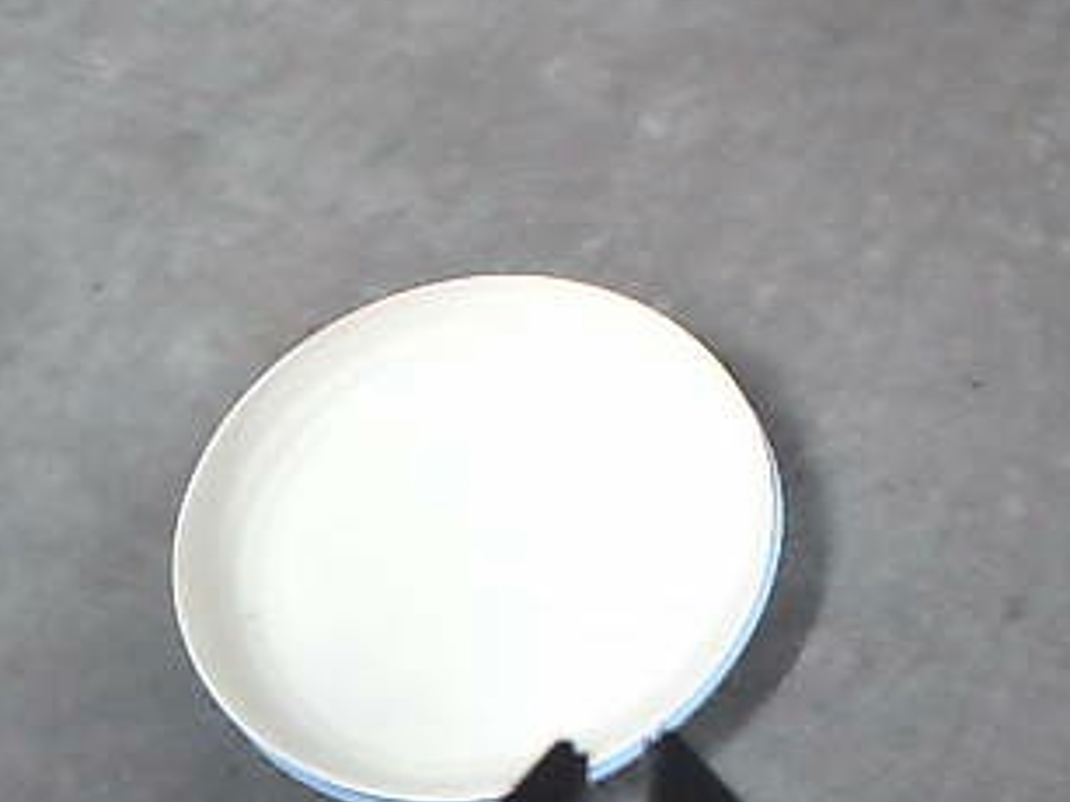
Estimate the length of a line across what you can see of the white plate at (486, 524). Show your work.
True span ≈ 20.6 cm
Opposite edges: (181, 628), (773, 454)
Span in pixels = sqrt((773 - 181)^2 + (628 - 454)^2) = 617 px
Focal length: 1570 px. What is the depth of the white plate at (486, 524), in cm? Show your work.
Distance = focal length * true span / span in pixels = 1570 * 20.6 / 617 = 52.4 cm
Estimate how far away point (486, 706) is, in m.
0.498
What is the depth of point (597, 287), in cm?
61.9
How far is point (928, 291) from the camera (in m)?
0.583
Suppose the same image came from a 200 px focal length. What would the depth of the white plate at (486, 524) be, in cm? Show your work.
Distance = focal length * true span / span in pixels = 200 * 20.6 / 617 = 6.7 cm
